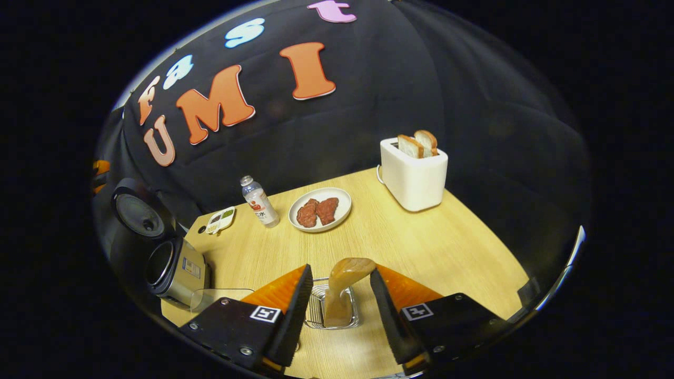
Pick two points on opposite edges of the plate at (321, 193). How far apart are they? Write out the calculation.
Physical span ~ 19.5 cm
Opposite edges: (289, 220), (351, 199)
Span in the image = sqrt((351 - 289)**2 + (220 - 199)**2) = 65 px
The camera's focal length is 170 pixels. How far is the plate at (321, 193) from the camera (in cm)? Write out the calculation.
Distance = focal length * physical span / span in the image = 170 * 19.5 / 65 = 51.0 cm
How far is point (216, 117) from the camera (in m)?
0.462
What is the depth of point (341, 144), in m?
0.616
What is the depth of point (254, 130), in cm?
53.3
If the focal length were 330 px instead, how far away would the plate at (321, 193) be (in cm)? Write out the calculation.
Distance = focal length * physical span / span in the image = 330 * 19.5 / 65 = 99.0 cm
